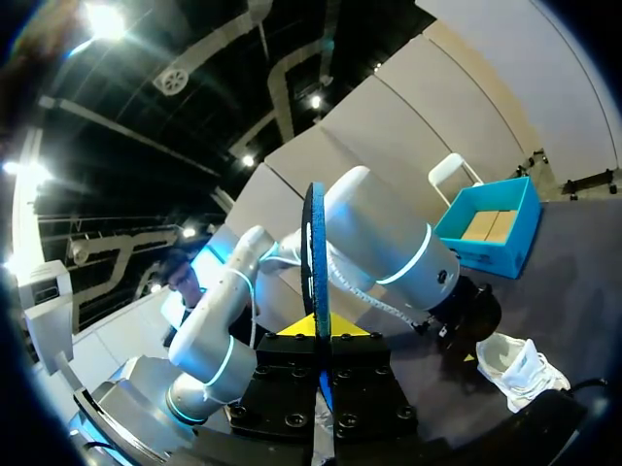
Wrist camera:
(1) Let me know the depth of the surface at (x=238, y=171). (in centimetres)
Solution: 546.2
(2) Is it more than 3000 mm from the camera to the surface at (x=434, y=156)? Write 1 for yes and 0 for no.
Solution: 0
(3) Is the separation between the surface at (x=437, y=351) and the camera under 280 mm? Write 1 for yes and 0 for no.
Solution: 0
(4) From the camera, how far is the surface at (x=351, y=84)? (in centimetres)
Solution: 428.3
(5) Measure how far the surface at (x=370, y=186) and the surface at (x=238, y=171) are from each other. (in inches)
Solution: 243.3
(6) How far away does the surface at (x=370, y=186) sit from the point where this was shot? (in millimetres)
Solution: 201
